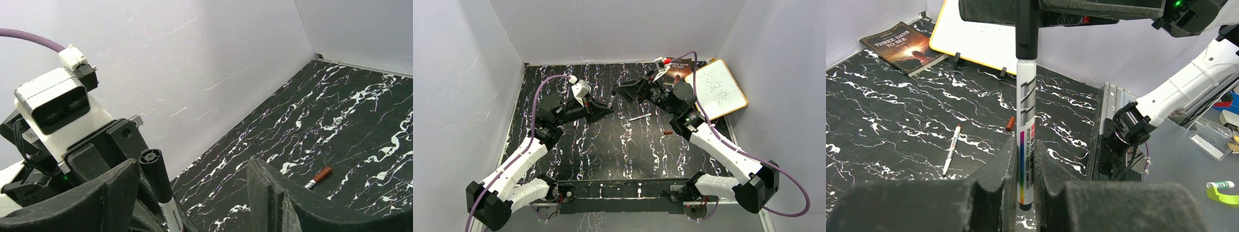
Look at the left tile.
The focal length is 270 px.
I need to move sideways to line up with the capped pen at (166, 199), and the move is 17 mm left.
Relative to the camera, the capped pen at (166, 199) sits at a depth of 162 mm.
